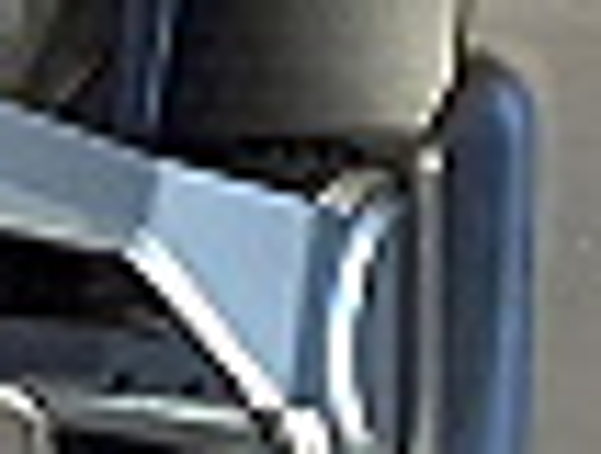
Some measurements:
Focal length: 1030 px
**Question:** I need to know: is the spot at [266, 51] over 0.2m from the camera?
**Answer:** Yes.

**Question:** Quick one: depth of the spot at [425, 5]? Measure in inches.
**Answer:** 18.9in.

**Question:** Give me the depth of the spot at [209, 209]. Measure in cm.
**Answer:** 35.1cm.

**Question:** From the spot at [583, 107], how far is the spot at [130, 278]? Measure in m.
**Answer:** 0.190m.

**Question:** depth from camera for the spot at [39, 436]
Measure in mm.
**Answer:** 529mm.

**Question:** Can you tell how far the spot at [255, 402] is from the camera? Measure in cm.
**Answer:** 37.7cm.

